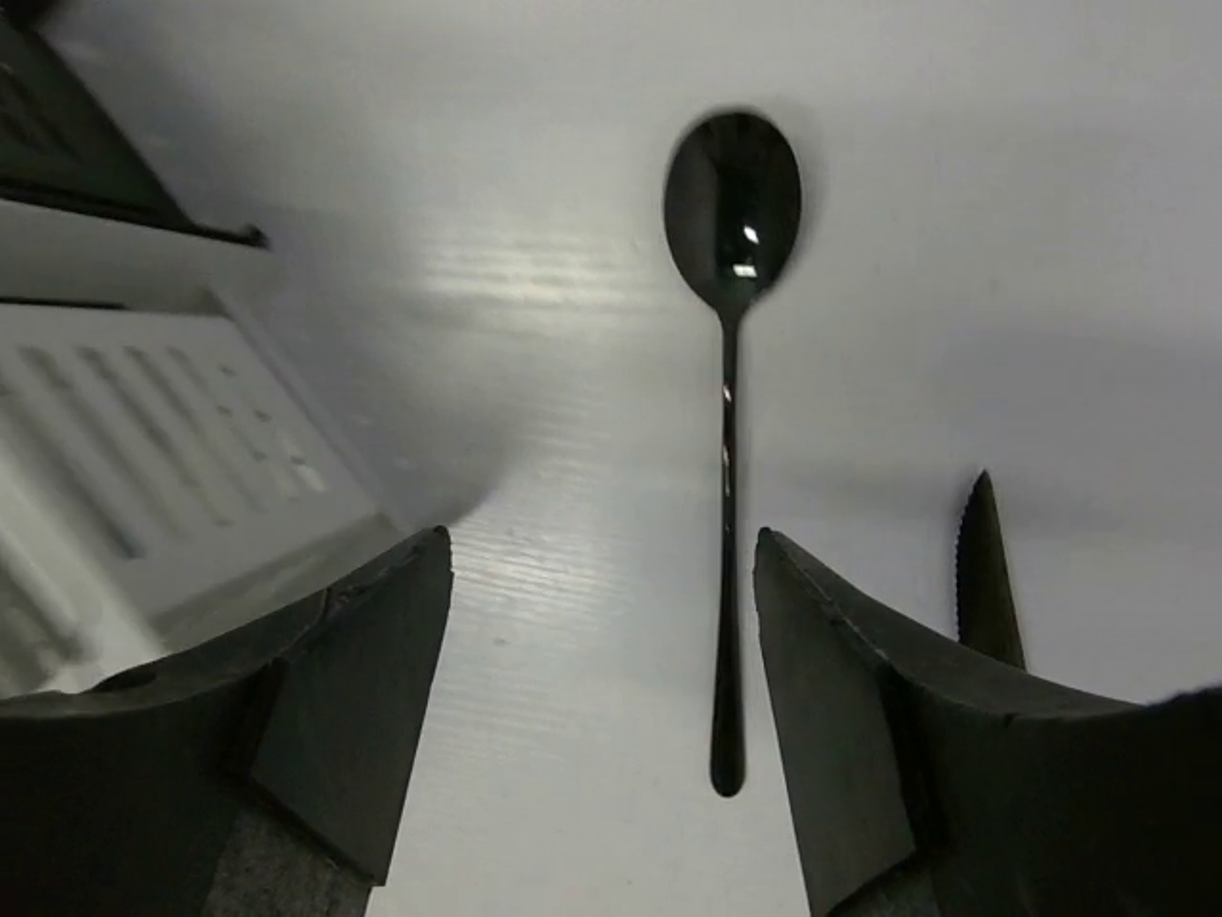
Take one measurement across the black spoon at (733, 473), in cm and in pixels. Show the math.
Actual span ≈ 21.3 cm
Opposite edges: (733, 111), (733, 793)
Span in pixels = 793 − 111 = 682 px
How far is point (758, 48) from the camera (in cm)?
21.6
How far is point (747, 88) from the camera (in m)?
0.218
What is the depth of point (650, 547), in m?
0.243
